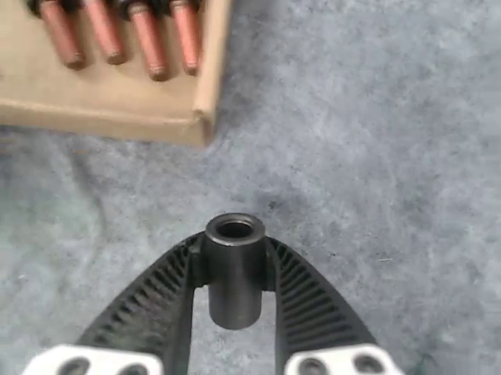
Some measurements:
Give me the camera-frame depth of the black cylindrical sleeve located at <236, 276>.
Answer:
~11.3 centimetres
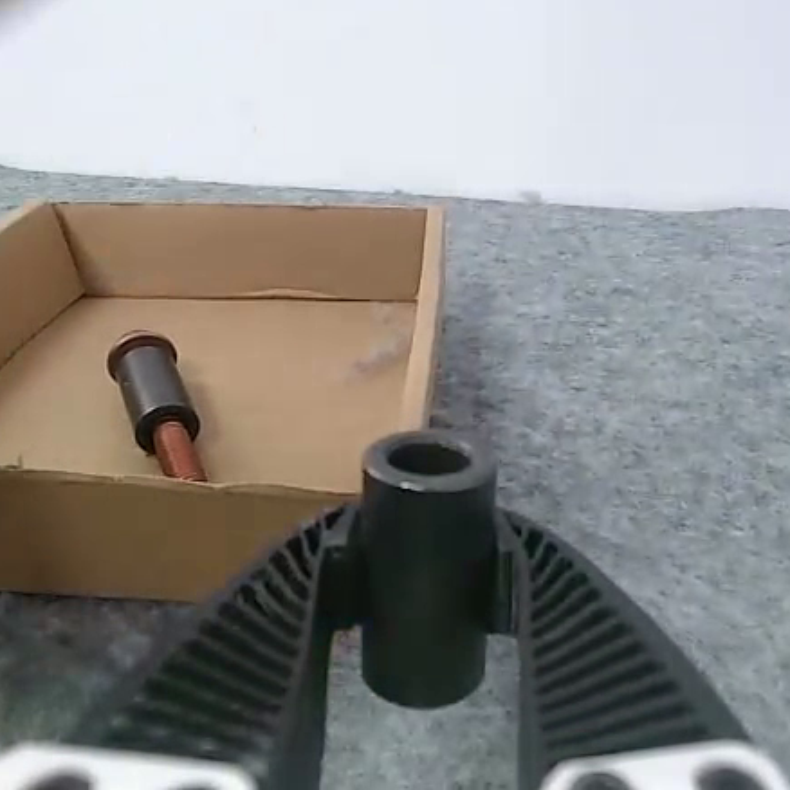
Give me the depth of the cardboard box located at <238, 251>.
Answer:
~30.6 centimetres
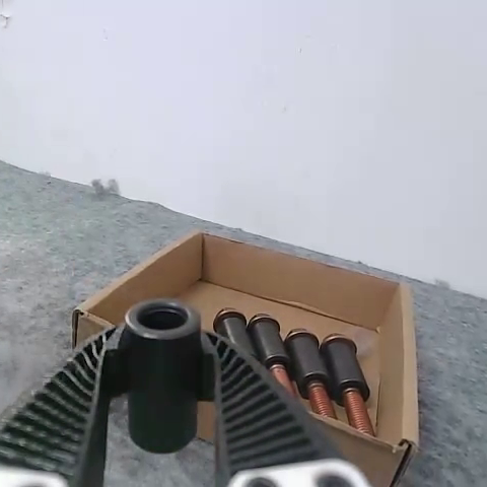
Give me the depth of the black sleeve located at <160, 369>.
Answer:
~10.9 centimetres
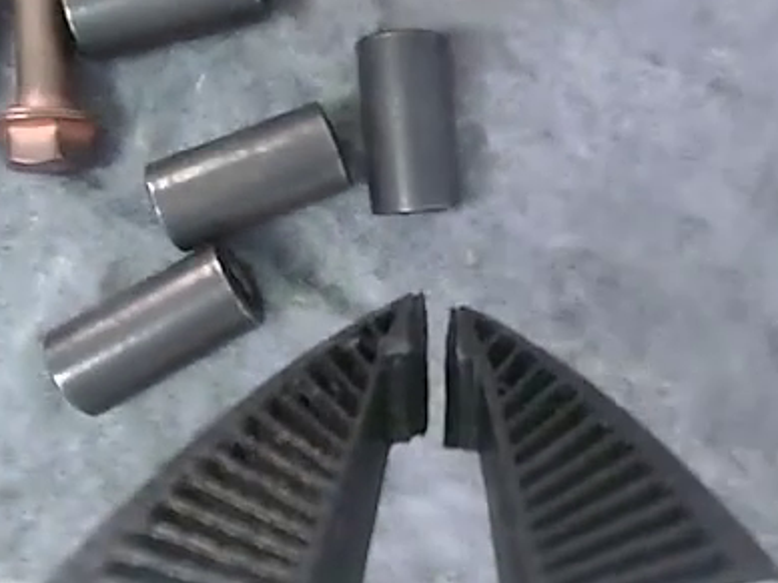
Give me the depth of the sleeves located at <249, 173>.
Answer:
~16.4 centimetres
